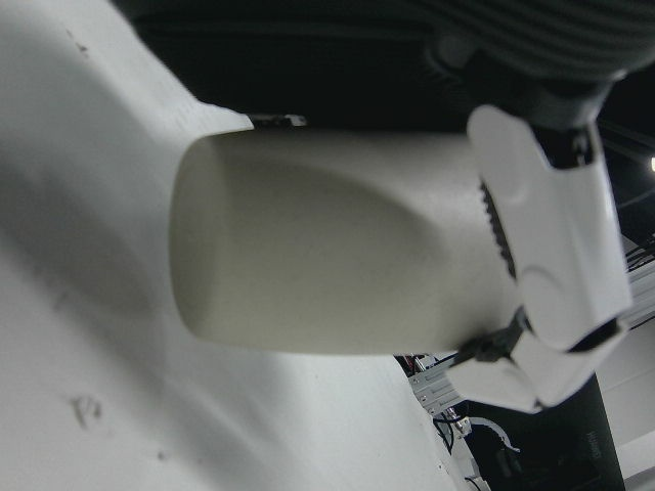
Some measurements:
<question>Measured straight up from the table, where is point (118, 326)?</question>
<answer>0 millimetres</answer>
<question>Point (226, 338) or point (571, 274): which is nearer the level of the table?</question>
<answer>Point (226, 338)</answer>
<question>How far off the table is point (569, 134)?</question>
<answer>101 millimetres</answer>
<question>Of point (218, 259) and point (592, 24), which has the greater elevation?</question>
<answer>Point (592, 24)</answer>
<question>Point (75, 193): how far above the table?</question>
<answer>0 millimetres</answer>
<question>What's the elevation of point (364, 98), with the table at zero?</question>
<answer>76 millimetres</answer>
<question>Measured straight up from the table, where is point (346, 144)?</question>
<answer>69 millimetres</answer>
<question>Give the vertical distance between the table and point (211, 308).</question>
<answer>26 millimetres</answer>
